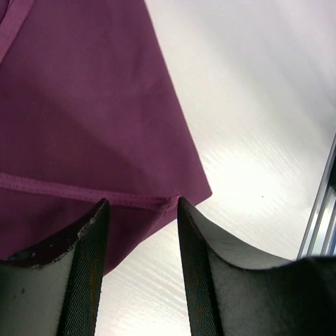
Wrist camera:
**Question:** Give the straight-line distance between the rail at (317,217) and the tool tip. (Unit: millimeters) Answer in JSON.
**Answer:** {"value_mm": 278}

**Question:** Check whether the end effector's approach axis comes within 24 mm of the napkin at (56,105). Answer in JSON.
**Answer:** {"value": false}

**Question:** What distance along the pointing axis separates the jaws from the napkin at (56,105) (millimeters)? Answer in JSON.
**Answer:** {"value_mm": 48}

